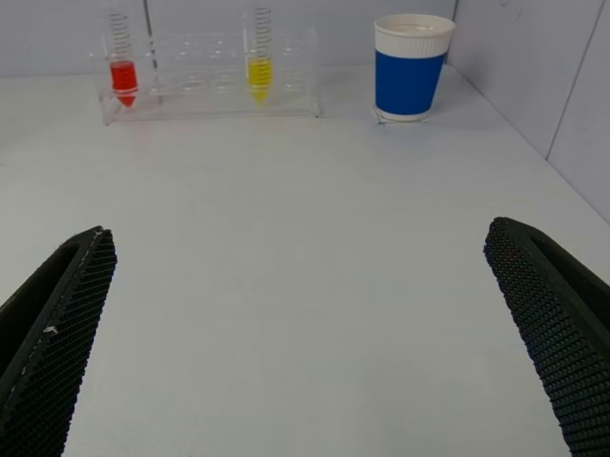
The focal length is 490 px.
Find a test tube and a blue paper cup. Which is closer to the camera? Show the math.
Test tube: at (256, 12), depth ≈ 56.2 cm
Blue paper cup: at (425, 42), depth ≈ 45.9 cm
Comparison: 45.9 < 56.2
Closer to the camera: blue paper cup
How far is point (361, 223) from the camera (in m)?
0.375
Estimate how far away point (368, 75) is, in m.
0.634
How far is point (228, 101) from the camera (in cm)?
53.9
